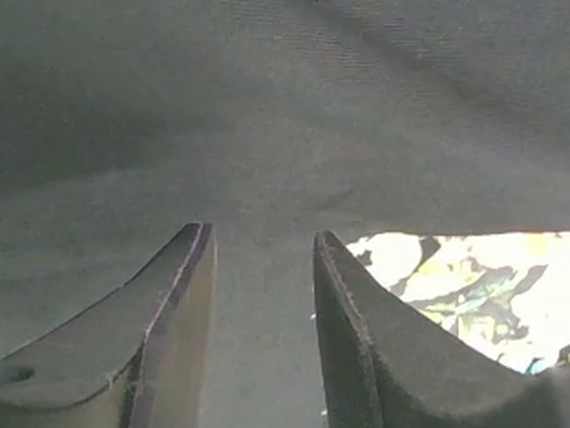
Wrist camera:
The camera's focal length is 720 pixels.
<question>Which is nearest the camera out of pixel (362, 406) and pixel (75, 147)?</question>
<answer>pixel (362, 406)</answer>
<question>How far is pixel (75, 147) to pixel (225, 344)?</question>
<answer>3.4 in</answer>
<question>what is distance of pixel (490, 277) to the camera</question>
<answer>10.1 in</answer>
<question>Distance between pixel (490, 277) and pixel (152, 379) please</question>
<answer>7.7 in</answer>
<question>Relative to the camera, is pixel (455, 209) farther off than pixel (6, 267)?</question>
<answer>yes</answer>
<question>Give me the depth of pixel (225, 344).</question>
<answer>8.6 in</answer>
